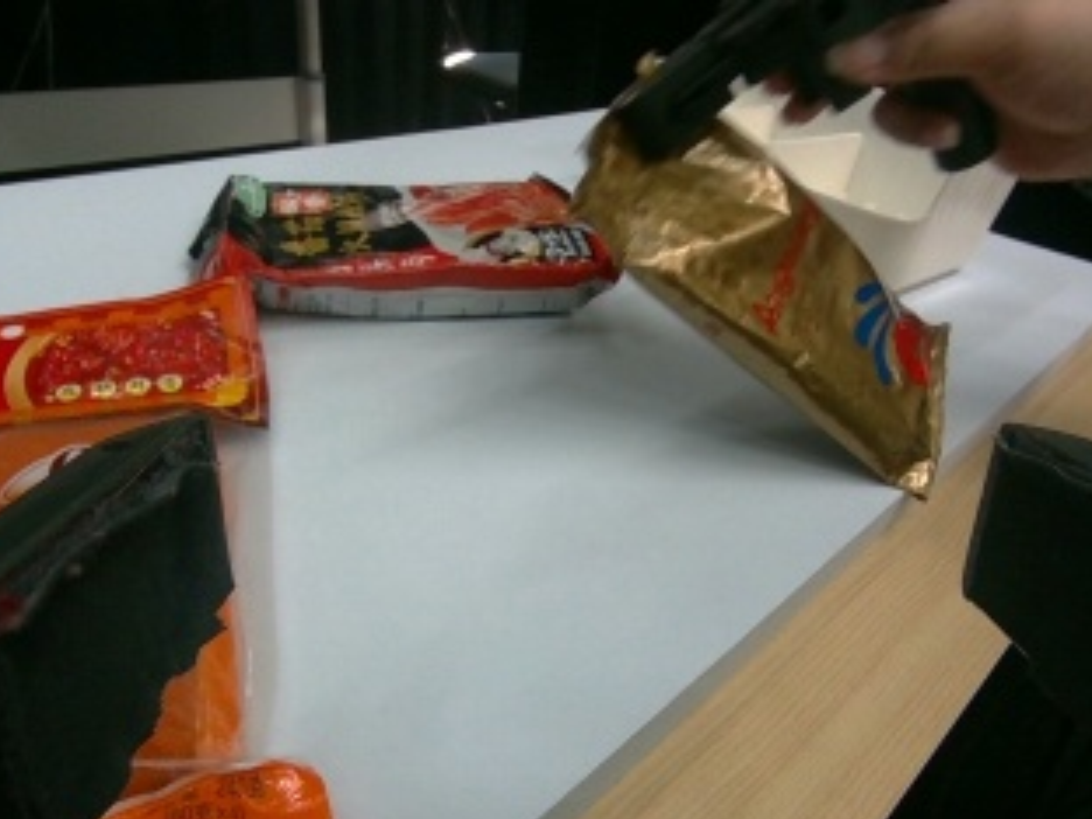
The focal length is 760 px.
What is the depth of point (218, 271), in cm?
33.6
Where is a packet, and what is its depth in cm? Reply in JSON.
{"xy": [712, 225], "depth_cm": 26.5}
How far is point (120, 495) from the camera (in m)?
0.07
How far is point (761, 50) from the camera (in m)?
0.25
